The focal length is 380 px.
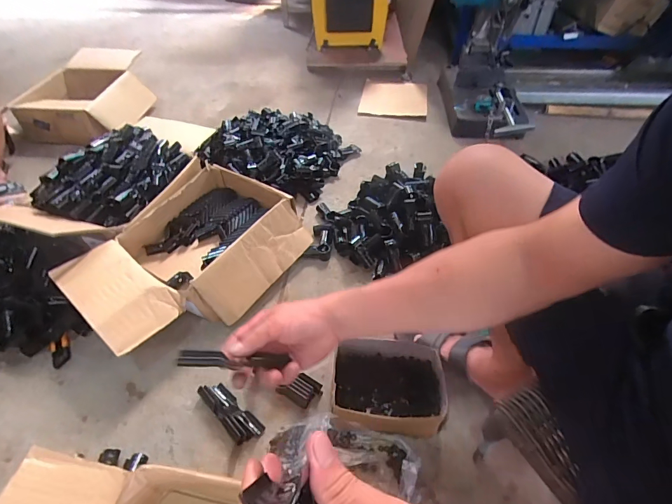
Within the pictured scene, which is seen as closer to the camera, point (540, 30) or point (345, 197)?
point (345, 197)

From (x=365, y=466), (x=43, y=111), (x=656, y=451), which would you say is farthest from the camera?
(x=43, y=111)

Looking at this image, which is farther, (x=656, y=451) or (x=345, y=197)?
(x=345, y=197)

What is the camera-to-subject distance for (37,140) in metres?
1.440

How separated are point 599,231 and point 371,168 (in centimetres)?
93.7

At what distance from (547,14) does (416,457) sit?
199.7 cm

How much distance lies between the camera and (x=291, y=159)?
3.778 feet

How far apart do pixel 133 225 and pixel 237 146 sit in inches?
17.43

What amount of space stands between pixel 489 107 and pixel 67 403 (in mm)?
1488

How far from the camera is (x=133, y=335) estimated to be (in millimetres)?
723

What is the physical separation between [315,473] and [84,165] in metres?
1.011

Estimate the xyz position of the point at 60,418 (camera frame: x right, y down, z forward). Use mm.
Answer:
(-532, 321, 733)

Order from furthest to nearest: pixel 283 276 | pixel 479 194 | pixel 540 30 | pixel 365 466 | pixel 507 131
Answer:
pixel 540 30 > pixel 507 131 > pixel 283 276 > pixel 365 466 > pixel 479 194

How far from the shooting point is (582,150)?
145.9cm

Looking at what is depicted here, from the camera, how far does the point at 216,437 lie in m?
0.697

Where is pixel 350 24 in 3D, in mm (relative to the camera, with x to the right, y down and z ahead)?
(65, -1013, 1646)

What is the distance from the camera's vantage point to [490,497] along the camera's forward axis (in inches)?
24.97

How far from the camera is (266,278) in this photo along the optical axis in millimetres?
875

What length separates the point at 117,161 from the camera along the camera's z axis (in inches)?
37.99

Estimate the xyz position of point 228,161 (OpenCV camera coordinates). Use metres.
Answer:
(-0.329, -0.278, 1.141)

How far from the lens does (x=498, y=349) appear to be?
66.9cm

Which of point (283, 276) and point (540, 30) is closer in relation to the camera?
point (283, 276)

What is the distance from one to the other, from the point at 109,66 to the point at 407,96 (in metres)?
1.316
